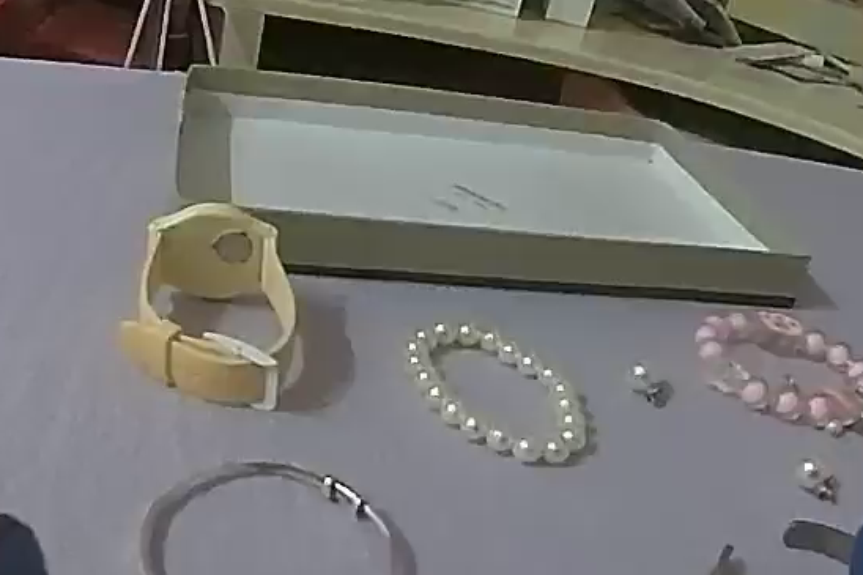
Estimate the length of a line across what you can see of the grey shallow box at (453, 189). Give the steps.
Actual span ~ 31.1 cm
Opposite edges: (178, 158), (775, 227)
Apparent span = sqrt((775 - 178)**2 + (227 - 158)**2) = 601 px
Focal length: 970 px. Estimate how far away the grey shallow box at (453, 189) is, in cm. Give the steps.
Distance = focal length * actual span / apparent span = 970 * 31.1 / 601 = 50.2 cm
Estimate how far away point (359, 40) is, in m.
0.983
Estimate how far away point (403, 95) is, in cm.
56.3
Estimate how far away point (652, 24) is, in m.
1.163
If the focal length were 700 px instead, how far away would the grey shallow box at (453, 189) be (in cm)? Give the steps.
Distance = focal length * actual span / apparent span = 700 * 31.1 / 601 = 36.2 cm
